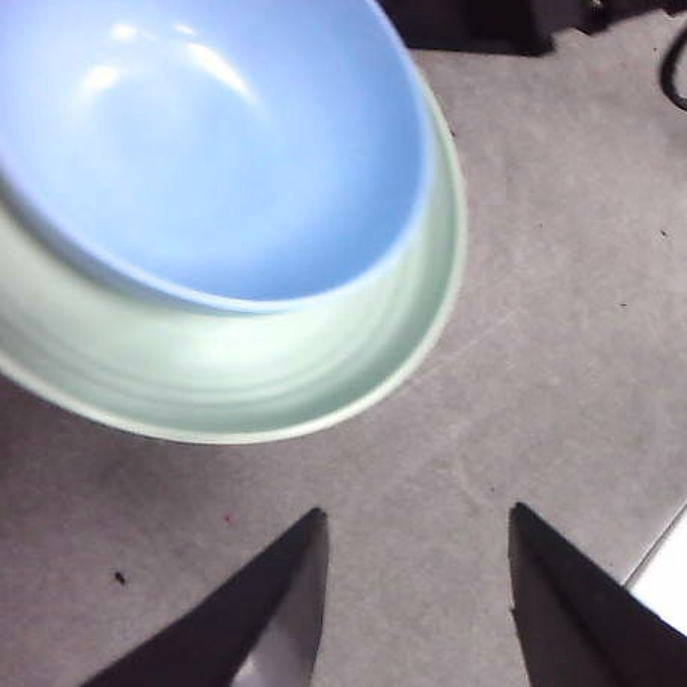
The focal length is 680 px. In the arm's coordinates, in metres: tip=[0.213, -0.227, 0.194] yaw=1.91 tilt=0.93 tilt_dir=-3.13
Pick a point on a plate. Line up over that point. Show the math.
Plate: pixel (201, 378)
Spot straight below the gripper: (242, 641)
Offset right in the image: about -0.037 m
Offset up in the image: about 0.070 m
Image right, in the arm's axes = (cos(yaw), sin(yaw)) = (cos(1.91), sin(1.91)) = (-0.333, 0.943)
Image up, in the arm's axes = (-sin(yaw), cos(yaw)) = (-0.943, -0.333)
Move = offset right * image right + offset up * image up = -0.037 * (-0.333, 0.943) + 0.070 * (-0.943, -0.333) = (-0.054, -0.058) m
Goal = tip + move = (0.213, -0.227) + (-0.054, -0.058) = (0.159, -0.285) m
Distance to move = sqrt((-0.054)^2 + (-0.058)^2) = 0.079 m
Already lined up (within 0.02 m)? 0.079 >= 0.02, so no
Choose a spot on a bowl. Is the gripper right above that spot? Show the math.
Bowl: pixel (184, 136)
Spot straight below the gripper: (242, 641)
Offset right in the image: about -0.057 m
Offset up in the image: about 0.161 m
Image right, in the arm's axes = (cos(yaw), sin(yaw)) = (cos(1.91), sin(1.91)) = (-0.333, 0.943)
Image up, in the arm's axes = (-sin(yaw), cos(yaw)) = (-0.943, -0.333)
Move = offset right * image right + offset up * image up = -0.057 * (-0.333, 0.943) + 0.161 * (-0.943, -0.333) = (-0.133, -0.107) m
Goal = tip + move = (0.213, -0.227) + (-0.133, -0.107) = (0.080, -0.334) m
Distance to move = sqrt((-0.133)^2 + (-0.107)^2) = 0.171 m
Lined up (within 0.02 m)? 0.171 >= 0.02, so no
